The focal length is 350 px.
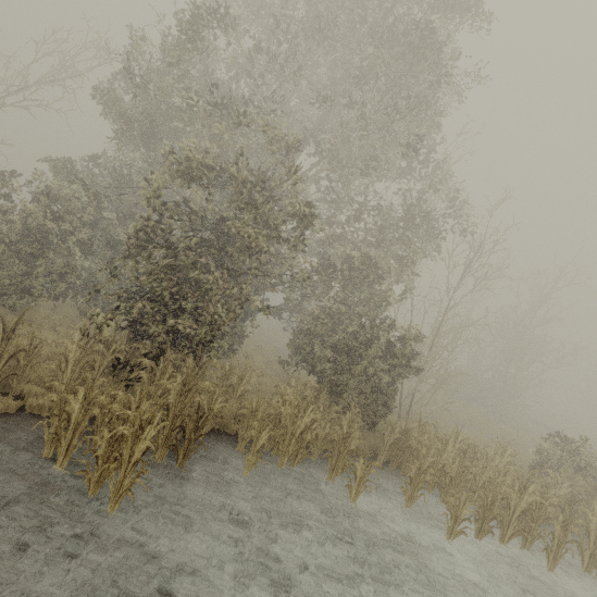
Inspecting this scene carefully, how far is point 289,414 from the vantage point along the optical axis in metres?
8.47

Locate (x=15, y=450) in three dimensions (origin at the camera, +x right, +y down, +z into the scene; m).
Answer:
(-4.67, 2.51, 5.88)

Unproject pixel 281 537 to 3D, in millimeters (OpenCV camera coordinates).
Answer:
(-297, 4156, 6199)

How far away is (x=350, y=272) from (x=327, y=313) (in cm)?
181

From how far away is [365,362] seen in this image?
1114 cm

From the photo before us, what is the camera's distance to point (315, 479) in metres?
8.68

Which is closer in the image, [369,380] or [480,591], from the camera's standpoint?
[480,591]

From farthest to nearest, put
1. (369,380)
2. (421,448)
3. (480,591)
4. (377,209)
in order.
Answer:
(377,209)
(369,380)
(421,448)
(480,591)

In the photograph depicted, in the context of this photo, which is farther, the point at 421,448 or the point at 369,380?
the point at 369,380

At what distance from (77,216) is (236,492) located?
31.4 ft

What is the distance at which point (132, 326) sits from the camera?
936 cm

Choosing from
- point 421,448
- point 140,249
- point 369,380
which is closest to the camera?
point 140,249

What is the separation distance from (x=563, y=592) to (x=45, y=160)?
20.5m

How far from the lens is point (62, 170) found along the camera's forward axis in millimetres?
13787

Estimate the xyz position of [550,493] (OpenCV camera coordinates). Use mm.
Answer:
(7497, 5758, 10449)

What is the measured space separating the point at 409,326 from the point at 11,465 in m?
9.79

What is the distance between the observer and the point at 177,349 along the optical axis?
9.08m

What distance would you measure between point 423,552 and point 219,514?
4.38 meters

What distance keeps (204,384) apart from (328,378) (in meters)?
4.79

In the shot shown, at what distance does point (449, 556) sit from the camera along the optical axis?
24.8 ft

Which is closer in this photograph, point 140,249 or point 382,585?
point 382,585

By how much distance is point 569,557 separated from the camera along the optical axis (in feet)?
31.1

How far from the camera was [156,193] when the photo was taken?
24.8 ft
